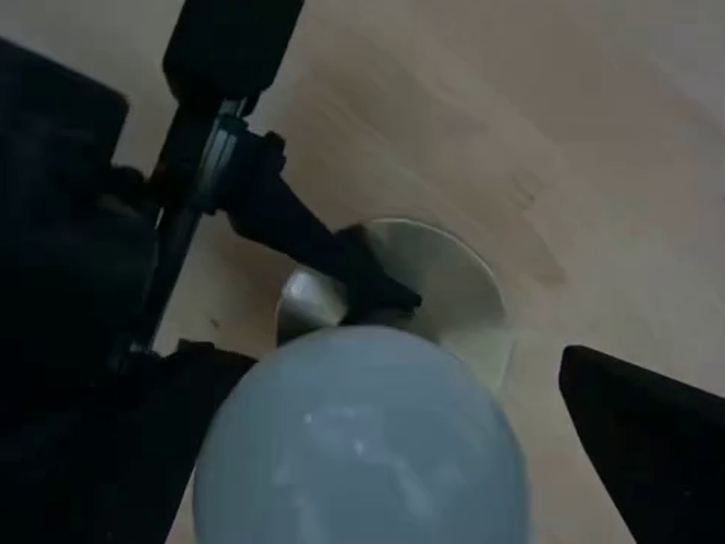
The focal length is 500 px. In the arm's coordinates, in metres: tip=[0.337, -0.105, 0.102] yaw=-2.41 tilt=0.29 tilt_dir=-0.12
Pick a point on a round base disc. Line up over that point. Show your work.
Round base disc: pixel (428, 259)
Going straight down, the gripper lands at: (386, 358)
Error right in the image ≈ 0.007 m
Error up in the image ≈ 0.010 m
Image right, in the arm's axes = (cos(yaw), sin(yaw)) = (cos(-2.41), sin(-2.41)) = (-0.744, -0.668)
Image up, in the arm's axes = (-sin(yaw), cos(yaw)) = (0.668, -0.744)
Move = error right × image right + error up × image up = 0.007 × (-0.744, -0.668) + 0.010 × (0.668, -0.744) = (0.001, -0.012) m
Goal = tip + move = (0.337, -0.105) + (0.001, -0.012) = (0.338, -0.117) m
Distance to move = √(0.001² + (-0.012)²) = 0.012 m
Lined up before the move (within 0.02 m)? 0.012 < 0.02, so yes
